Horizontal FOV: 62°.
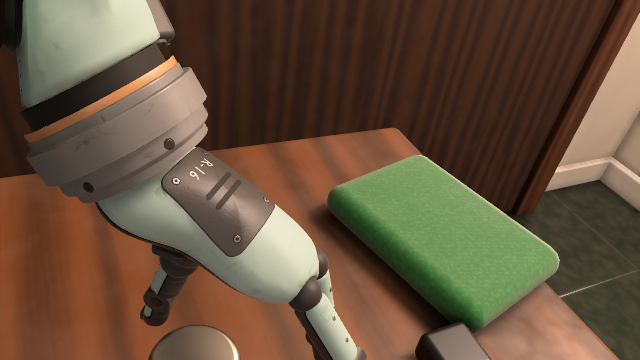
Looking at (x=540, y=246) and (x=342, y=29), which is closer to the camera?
(x=540, y=246)

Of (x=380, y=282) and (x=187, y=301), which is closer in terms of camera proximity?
(x=187, y=301)

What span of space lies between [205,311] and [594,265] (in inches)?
64.47

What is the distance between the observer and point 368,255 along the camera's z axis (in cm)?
41.5

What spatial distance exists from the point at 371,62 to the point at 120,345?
946mm

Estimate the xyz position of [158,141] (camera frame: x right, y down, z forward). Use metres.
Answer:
(-0.053, -0.013, 0.177)

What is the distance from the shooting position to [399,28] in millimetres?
1142

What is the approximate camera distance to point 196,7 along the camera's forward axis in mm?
925

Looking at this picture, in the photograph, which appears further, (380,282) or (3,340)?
(380,282)

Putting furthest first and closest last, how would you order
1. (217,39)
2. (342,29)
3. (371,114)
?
(371,114), (342,29), (217,39)

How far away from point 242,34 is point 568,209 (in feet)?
4.65

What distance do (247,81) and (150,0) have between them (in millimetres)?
813

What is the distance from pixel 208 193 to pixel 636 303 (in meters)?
1.72

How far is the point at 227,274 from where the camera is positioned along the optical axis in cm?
20.2

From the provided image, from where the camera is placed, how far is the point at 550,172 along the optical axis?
173.4 centimetres

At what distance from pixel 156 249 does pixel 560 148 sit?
1.68m

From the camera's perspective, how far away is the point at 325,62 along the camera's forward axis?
1114 mm

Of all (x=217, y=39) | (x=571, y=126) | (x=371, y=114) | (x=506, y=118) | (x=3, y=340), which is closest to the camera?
(x=3, y=340)

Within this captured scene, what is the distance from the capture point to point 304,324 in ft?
0.72

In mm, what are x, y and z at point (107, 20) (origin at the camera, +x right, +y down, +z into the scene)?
(-66, -50, 166)

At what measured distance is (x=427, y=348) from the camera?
1.087ft

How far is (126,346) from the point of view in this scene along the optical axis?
0.32 m

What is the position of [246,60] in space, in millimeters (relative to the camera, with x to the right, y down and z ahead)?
(-142, -230, 1031)
